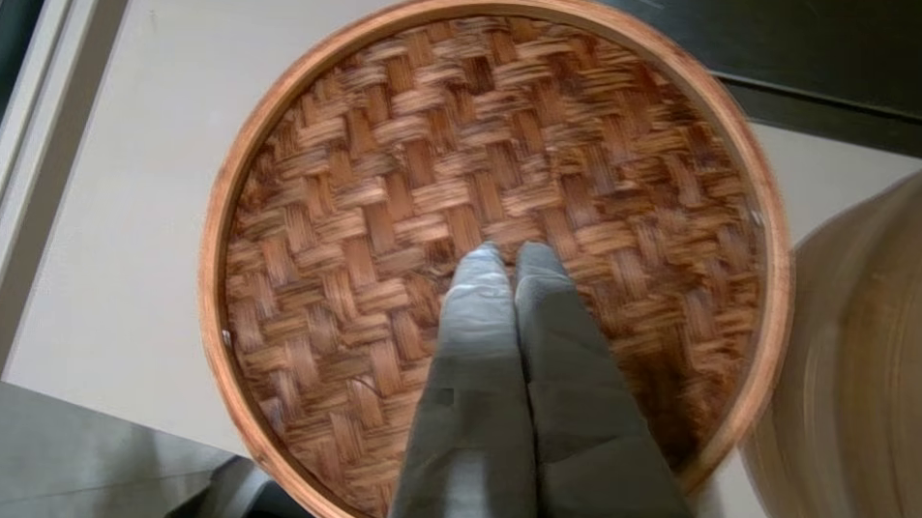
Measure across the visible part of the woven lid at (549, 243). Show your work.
Real span ~ 27.1 cm
Edges: (202, 307), (778, 201)
Span in pixels = sqrt((778 - 202)**2 + (307 - 201)**2) = 586 px
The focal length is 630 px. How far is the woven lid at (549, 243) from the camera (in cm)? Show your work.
Distance = focal length * real span / span in pixels = 630 * 27.1 / 586 = 29.1 cm
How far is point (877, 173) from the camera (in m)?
0.353
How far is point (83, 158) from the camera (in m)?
0.410
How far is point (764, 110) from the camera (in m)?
0.363
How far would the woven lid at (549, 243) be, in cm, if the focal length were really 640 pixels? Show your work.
Distance = focal length * real span / span in pixels = 640 * 27.1 / 586 = 29.6 cm
